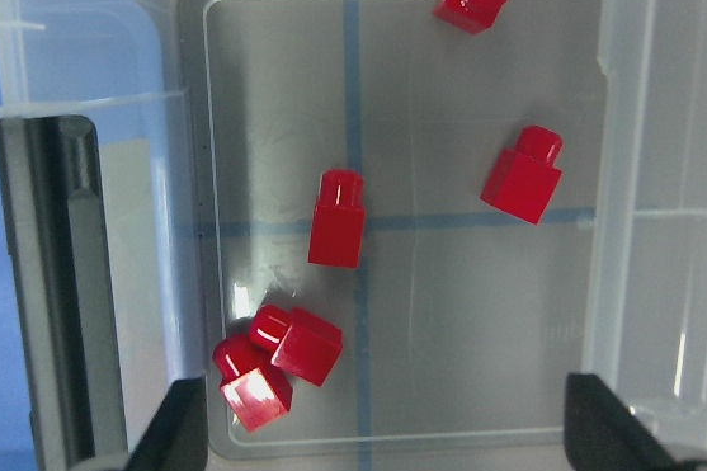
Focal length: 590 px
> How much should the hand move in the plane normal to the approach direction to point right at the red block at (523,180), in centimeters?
Right 9.9 centimeters and up 3.3 centimeters.
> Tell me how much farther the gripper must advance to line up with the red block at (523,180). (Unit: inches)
7.8 inches.
